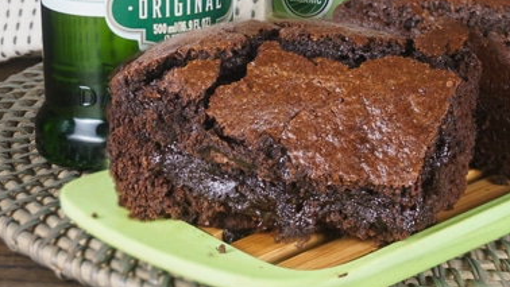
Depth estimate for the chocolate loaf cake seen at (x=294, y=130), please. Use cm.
76.5
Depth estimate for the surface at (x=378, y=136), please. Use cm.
76.3
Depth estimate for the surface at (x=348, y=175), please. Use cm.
76.0
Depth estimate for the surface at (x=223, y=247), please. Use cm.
75.1
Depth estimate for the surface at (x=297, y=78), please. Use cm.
77.9
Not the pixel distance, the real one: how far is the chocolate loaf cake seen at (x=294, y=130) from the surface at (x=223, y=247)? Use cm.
4.7
